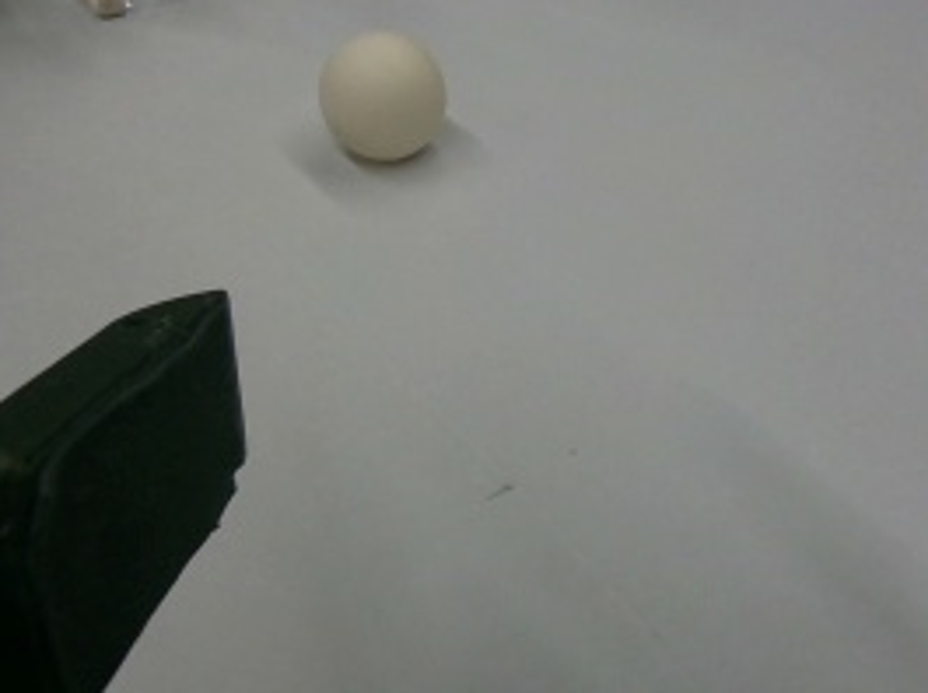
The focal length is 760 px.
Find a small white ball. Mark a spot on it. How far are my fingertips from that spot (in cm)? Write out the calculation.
Where the fingertips would meet: at (597, 330), depth ≈ 11.2 cm
Small white ball: at (383, 99), depth ≈ 22.7 cm
Ahead = object depth - fingertip depth = 22.7 - 11.2 = 11.5 cm
Right of the fingertips ≈ -5.5 cm
Down from the fingertips ≈ -6.1 cm
Distance = √(ahead² + right² + down²) = √(11.5² + (-5.5)² + (-6.1)²) = 14.1 cm
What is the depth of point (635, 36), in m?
0.331
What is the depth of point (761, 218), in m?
0.240
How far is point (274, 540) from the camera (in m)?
0.151
